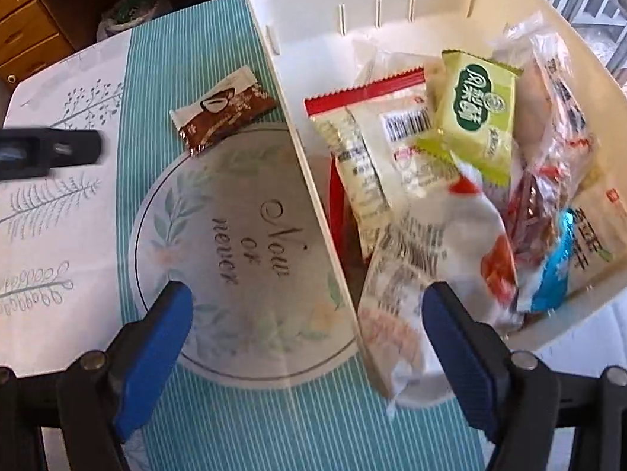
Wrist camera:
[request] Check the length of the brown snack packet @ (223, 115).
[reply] around 85 millimeters
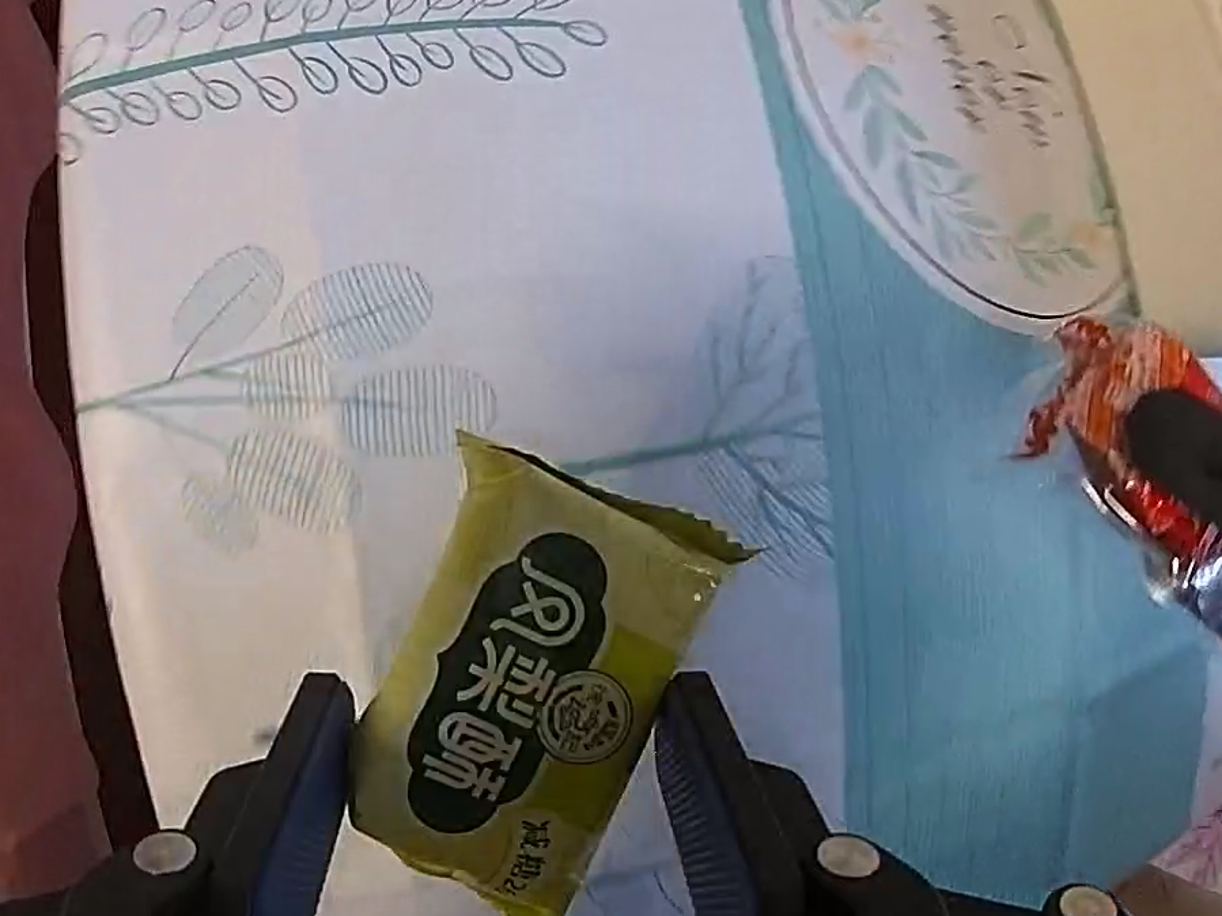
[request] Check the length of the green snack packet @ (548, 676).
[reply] around 61 millimeters
